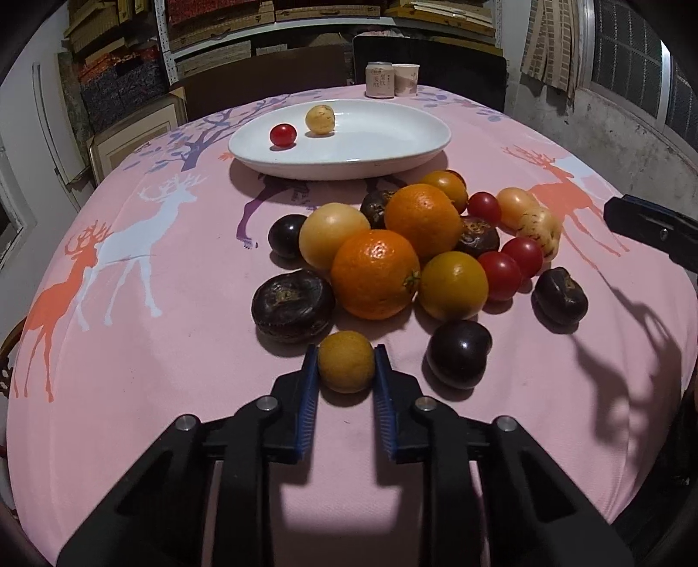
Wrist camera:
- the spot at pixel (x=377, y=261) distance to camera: 11.9 centimeters.
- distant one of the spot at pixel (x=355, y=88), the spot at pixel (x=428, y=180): The spot at pixel (x=355, y=88).
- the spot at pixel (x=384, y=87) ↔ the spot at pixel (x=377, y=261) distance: 55.9 centimeters.
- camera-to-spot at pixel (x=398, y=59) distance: 96.5 centimeters.
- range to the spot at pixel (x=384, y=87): 46.8 centimeters.
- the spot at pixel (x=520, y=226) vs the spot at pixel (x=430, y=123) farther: The spot at pixel (x=430, y=123).
